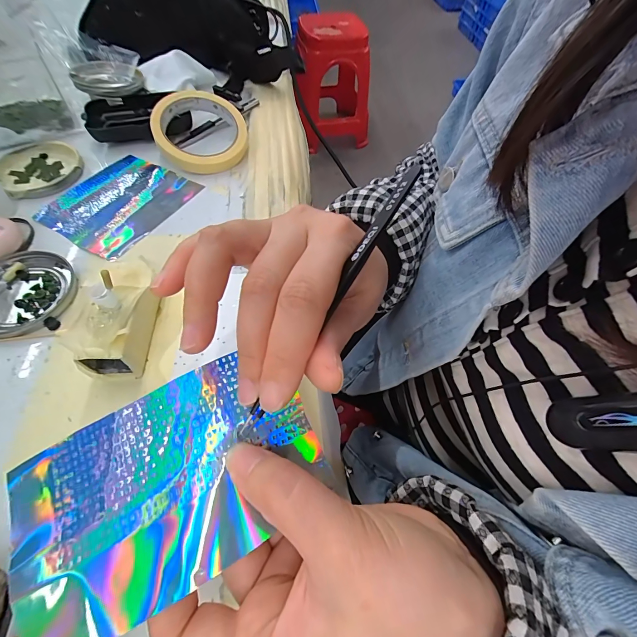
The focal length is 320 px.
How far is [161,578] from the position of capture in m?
0.114

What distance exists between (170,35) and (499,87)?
54.2 centimetres

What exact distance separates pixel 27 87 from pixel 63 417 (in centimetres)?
49.3

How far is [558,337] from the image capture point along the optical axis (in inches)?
5.66

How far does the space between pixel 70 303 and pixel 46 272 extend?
4.3 centimetres

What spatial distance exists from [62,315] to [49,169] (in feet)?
0.659

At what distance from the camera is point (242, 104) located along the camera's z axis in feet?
1.312

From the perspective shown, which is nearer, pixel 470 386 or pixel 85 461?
pixel 85 461

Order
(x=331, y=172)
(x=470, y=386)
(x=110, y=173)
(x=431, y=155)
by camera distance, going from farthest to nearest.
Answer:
1. (x=331, y=172)
2. (x=110, y=173)
3. (x=431, y=155)
4. (x=470, y=386)

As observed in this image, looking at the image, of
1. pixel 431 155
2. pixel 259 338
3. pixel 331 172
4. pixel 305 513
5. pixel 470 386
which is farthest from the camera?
pixel 331 172

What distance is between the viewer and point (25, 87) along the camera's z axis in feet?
1.409

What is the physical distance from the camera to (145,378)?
0.740 feet

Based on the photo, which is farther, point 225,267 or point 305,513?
point 225,267

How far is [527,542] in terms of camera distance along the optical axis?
0.141m

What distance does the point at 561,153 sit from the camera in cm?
12.3

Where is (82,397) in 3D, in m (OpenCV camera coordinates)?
(-0.161, 0.054, 0.216)

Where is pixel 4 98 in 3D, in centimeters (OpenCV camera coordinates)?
(-43.6, -30.6, 43.9)

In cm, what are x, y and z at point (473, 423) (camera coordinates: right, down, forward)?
(8.9, 6.0, 18.2)

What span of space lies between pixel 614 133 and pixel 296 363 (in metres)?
0.144

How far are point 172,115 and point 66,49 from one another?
6.86 inches

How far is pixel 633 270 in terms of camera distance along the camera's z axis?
0.116m

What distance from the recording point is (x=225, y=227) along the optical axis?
0.130m

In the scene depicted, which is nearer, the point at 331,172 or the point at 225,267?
the point at 225,267
